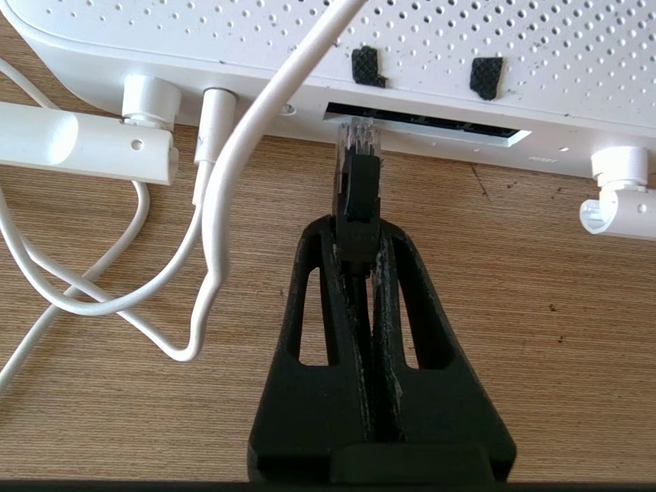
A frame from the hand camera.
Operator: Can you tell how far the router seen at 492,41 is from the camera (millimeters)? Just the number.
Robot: 119
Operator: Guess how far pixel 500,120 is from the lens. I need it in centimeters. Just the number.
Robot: 12.2
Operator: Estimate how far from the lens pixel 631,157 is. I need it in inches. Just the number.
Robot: 5.2
